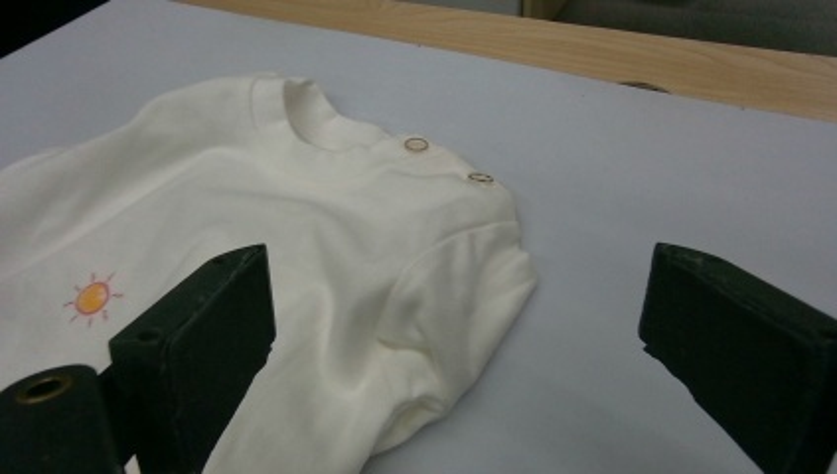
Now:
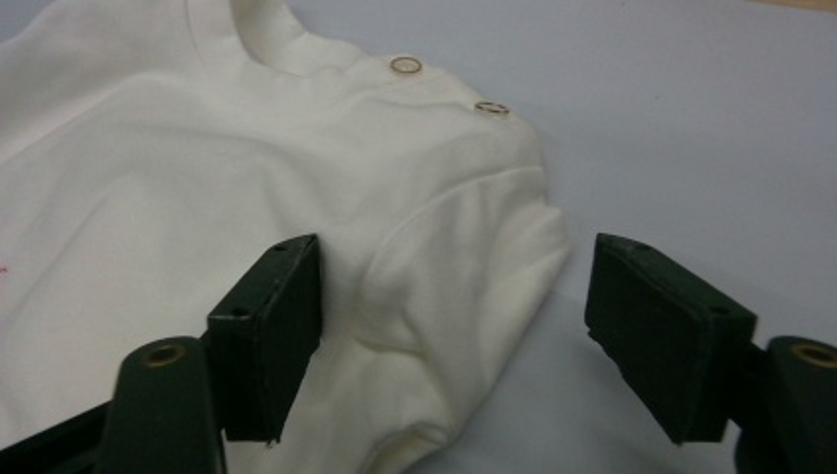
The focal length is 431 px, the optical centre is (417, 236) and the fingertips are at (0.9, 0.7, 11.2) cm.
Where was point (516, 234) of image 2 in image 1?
[496, 270]
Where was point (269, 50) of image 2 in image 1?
[311, 130]
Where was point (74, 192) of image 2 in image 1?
[173, 238]
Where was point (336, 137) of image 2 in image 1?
[364, 198]
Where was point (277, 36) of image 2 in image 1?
[315, 117]
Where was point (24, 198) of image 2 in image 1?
[133, 243]
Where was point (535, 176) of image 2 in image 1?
[511, 228]
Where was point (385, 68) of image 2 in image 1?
[401, 146]
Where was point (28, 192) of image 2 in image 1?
[136, 238]
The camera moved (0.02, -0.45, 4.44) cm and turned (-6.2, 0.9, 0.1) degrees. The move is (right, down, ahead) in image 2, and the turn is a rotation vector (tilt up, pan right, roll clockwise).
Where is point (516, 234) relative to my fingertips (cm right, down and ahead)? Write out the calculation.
Match in image 1: (496, 270)
Lens distortion: small
With the camera's turn undone = (496, 270) rotated by (6.2, -0.9, -0.1) degrees = (489, 223)
Disparity in x = 489 - 516 = -27 px
Pixels from centre = 489 - 417 = 72 px
Depth = (focal length × move right - pixels from centre × move ahead) / disparity = (431 × 0.02 - 72 × 4.44) / (-27) = (8.62 - 319.68) / (-27) = -311.06 / (-27) = 11.5 cm
Right of the camera = (x - centre x) × depth / focal length = (516 - 417) × 11.5 / 431 = 2.6 cm
Down from the camera = (y - centre y) × depth / focal length = (234 - 236) × 11.5 / 431 = -0.1 cm
Offset = (right, down, depth) - fingertips = (2.6, -0.1, 11.5) - (0.9, 0.7, 11.2) = (1.7, -0.8, 0.3) cm
Would closing now pinch that exact spot? yes
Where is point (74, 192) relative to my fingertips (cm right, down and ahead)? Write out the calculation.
Match in image 1: (173, 238)
Lens distortion: small
With the camera's turn undone = (173, 238) rotated by (6.2, -0.9, -0.1) degrees = (163, 191)
Disparity in x = 163 - 74 = 89 px
Pixels from centre = 163 - 417 = -254 px
Depth = (focal length × move right - pixels from centre × move ahead) / disparity = (431 × 0.02 - (-254) × 4.44) / 89 = (8.62 - (-1127.76)) / 89 = 1136.38 / 89 = 12.8 cm
Right of the camera = (x - centre x) × depth / focal length = (74 - 417) × 12.8 / 431 = -10.2 cm
Down from the camera = (y - centre y) × depth / focal length = (192 - 236) × 12.8 / 431 = -1.3 cm
Offset = (right, down, depth) - fingertips = (-10.2, -1.3, 12.8) - (0.9, 0.7, 11.2) = (-11.1, -2.0, 1.6) cm
Would closing now pinch that exact spot? no
